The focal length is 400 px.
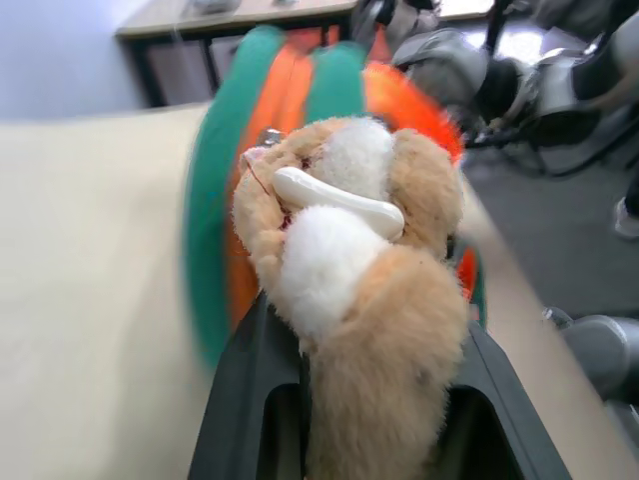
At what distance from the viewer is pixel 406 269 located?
0.060 meters

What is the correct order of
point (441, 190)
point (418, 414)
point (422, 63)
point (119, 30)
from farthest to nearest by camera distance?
1. point (119, 30)
2. point (422, 63)
3. point (441, 190)
4. point (418, 414)

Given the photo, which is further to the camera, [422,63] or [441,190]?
[422,63]

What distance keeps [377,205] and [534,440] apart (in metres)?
0.045

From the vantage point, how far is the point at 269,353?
0.061 meters

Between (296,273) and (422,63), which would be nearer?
(296,273)

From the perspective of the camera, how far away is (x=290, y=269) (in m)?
0.064

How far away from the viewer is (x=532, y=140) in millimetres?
367

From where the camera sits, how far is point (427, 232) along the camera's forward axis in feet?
0.259

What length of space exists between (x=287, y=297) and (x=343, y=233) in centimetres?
1.4

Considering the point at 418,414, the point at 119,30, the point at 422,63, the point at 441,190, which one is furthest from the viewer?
the point at 119,30

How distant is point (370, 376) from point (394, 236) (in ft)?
0.097

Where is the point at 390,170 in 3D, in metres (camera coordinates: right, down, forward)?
(0.015, -0.015, 0.084)

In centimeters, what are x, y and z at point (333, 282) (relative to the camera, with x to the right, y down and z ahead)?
(0.2, 0.6, 6.1)

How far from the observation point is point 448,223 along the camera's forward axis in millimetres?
80

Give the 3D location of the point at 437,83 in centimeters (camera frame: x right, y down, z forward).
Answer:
(9.8, -13.2, 32.6)

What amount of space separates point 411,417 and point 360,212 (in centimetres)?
3.6

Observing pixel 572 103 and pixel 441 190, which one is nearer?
pixel 441 190

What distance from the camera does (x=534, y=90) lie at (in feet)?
1.110

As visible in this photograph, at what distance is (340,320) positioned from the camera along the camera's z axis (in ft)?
0.193

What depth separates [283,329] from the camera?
6.5cm

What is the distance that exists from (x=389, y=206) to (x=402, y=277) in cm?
2.1
